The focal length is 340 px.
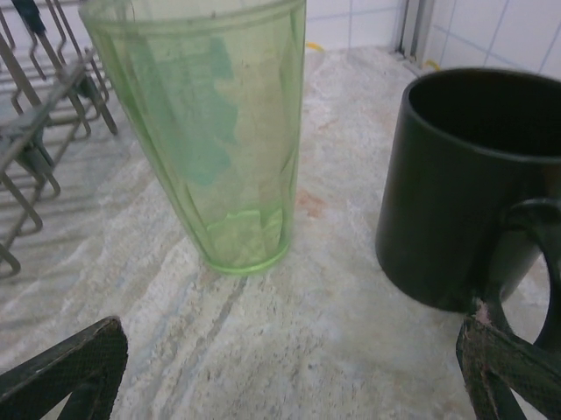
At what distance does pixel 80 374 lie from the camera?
0.247 ft

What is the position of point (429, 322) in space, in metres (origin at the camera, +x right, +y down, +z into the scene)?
(0.074, 0.057, 0.173)

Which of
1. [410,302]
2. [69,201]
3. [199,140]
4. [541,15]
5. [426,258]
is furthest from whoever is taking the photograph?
[541,15]

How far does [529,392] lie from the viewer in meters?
0.067

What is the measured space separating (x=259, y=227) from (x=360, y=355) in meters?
0.079

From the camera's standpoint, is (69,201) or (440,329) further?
(69,201)

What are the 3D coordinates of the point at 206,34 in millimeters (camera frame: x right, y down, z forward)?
(-23, -53, 103)

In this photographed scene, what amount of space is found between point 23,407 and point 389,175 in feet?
0.514

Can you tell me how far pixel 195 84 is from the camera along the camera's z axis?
0.372 ft

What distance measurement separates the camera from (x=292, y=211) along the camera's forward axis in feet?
0.646

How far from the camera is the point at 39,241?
232 mm

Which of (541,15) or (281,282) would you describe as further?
(541,15)

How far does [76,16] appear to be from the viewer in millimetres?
433

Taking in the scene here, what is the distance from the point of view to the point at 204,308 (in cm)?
18.7

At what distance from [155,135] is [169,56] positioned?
0.110 feet

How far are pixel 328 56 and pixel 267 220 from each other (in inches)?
14.24

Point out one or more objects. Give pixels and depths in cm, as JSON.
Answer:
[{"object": "tall green tumbler", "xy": [210, 131], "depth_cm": 12.8}, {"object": "black handled cup", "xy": [473, 184], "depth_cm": 12.4}]

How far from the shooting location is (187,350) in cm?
17.0
